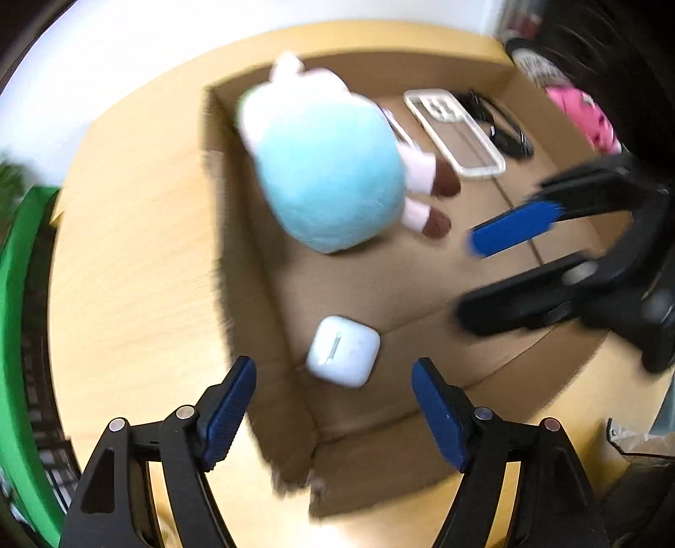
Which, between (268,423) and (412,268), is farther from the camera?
(412,268)

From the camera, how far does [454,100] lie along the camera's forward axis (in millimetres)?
253

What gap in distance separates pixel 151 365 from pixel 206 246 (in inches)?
4.67

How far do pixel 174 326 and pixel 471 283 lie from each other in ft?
0.819

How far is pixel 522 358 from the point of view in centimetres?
16.5

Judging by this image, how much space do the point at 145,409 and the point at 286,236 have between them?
0.661 feet

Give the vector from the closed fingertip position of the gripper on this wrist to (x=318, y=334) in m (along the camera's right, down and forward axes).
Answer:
(-0.011, -0.004, 0.044)

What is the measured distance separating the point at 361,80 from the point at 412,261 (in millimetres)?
226

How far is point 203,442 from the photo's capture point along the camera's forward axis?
0.061 metres

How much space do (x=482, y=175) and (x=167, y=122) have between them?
16.60 inches

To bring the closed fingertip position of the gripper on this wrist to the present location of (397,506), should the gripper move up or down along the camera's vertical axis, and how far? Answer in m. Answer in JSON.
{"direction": "down", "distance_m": 0.132}

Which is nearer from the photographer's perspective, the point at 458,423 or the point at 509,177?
the point at 458,423

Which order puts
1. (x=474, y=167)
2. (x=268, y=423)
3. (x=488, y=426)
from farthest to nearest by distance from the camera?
(x=474, y=167)
(x=268, y=423)
(x=488, y=426)

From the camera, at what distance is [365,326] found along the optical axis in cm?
17.6

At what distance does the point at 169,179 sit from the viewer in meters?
0.234

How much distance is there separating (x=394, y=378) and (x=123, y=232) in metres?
0.314

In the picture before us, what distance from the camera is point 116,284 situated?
0.202 m

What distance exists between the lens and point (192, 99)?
0.280 m

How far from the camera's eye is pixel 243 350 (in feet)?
0.401

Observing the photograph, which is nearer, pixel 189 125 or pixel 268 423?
pixel 268 423

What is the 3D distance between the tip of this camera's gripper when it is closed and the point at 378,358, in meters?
0.060

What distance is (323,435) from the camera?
0.545 ft

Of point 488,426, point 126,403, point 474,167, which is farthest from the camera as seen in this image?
point 474,167

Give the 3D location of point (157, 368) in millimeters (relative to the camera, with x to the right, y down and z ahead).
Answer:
(-153, 69, 179)

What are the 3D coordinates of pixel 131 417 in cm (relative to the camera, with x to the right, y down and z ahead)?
(-19.1, 12.0, 16.6)

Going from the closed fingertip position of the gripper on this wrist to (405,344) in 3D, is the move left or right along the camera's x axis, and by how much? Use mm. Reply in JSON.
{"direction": "right", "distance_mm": 51}

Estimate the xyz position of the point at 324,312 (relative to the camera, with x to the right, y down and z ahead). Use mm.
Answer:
(-8, 17, 187)
